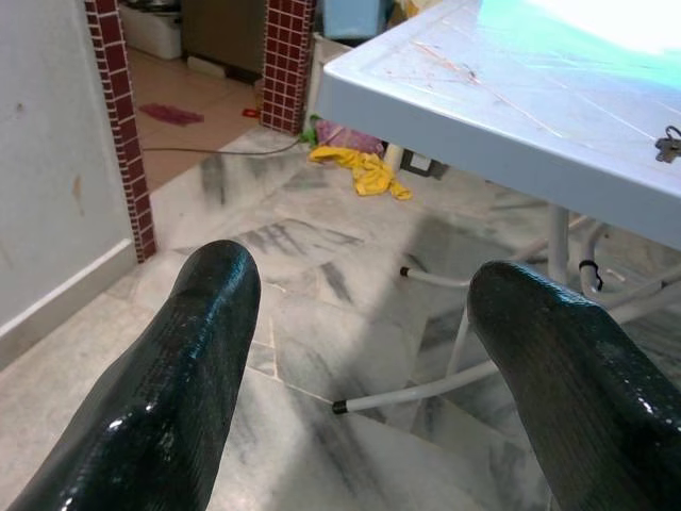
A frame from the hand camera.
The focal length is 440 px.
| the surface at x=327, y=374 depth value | 101.6 cm. |
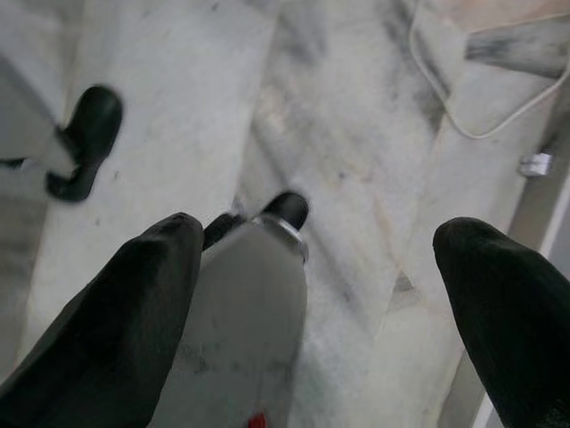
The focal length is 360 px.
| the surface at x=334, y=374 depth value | 67.6 cm. |
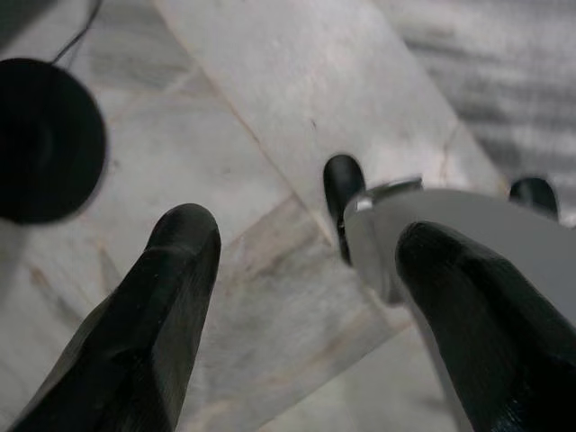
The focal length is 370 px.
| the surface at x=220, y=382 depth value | 68.7 cm. |
